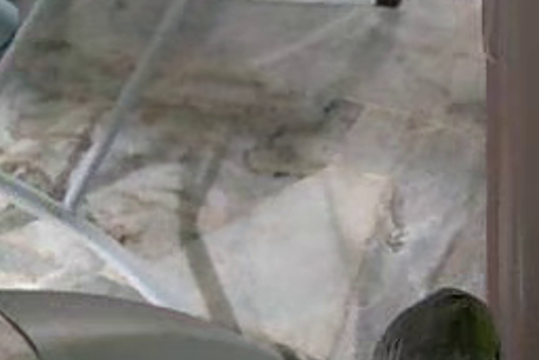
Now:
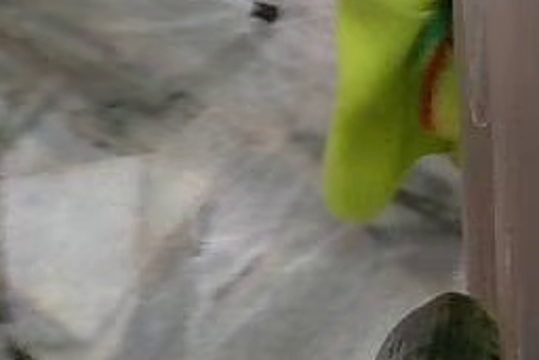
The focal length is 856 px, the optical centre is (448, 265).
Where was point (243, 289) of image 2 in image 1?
[453, 268]
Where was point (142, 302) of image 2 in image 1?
[363, 308]
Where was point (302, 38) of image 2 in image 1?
[430, 11]
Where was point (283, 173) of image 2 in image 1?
[454, 146]
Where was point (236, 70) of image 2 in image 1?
[379, 63]
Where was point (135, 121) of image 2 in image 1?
[302, 142]
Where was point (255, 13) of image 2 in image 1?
[379, 2]
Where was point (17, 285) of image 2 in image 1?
[249, 325]
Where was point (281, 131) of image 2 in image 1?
[439, 106]
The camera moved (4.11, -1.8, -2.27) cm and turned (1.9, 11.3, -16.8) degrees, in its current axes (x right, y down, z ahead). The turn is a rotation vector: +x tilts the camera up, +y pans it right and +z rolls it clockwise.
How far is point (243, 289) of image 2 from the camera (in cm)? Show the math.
In image 1: (453, 268)
Lens distortion: small
Corrected for the turn = (453, 268) rotated by (-1.9, -11.3, 16.8) degrees = (279, 273)
Shift in x = 279 − 243 = 36 px
Pixels from centre = 279 − 448 = -169 px
Depth = (focal length × move right − pixels from centre × move ahead) ÷ shift = (856 × 4.11 − (-169) × (-2.27)) ÷ 36 = (3518.16 − 383.63) ÷ 36 = 3134.53 ÷ 36 = 87.1 cm
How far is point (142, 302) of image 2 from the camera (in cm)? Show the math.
In image 1: (363, 308)
Lens distortion: small
Corrected for the turn = (363, 308) rotated by (-1.9, -11.3, 16.8) degrees = (175, 286)
Shift in x = 175 − 142 = 33 px
Pixels from centre = 175 − 448 = -273 px
Depth = (focal length × move right − pixels from centre × move ahead) ÷ shift = (856 × 4.11 − (-273) × (-2.27)) ÷ 33 = (3518.16 − 619.71) ÷ 33 = 2898.45 ÷ 33 = 87.8 cm
